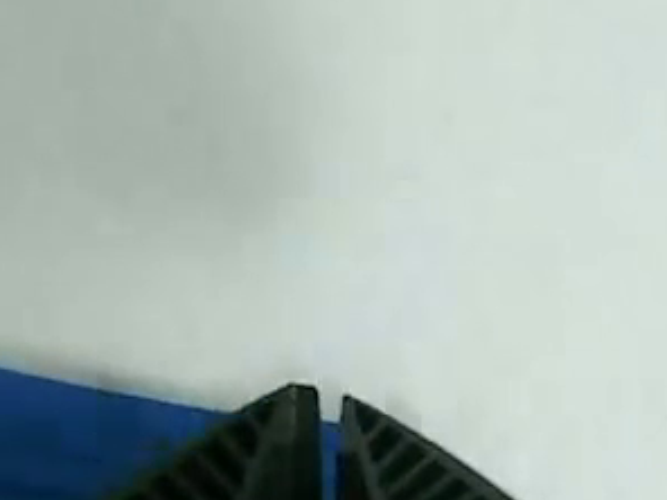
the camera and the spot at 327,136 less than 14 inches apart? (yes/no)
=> Yes
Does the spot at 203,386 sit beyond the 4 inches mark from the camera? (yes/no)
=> Yes
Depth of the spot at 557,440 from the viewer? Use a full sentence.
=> Looking through the camera, the spot at 557,440 is about 6.4 inches away.
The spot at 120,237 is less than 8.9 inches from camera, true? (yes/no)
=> Yes
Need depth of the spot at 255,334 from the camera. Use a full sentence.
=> From the viewpoint of this photo, the spot at 255,334 is 6.3 inches away.
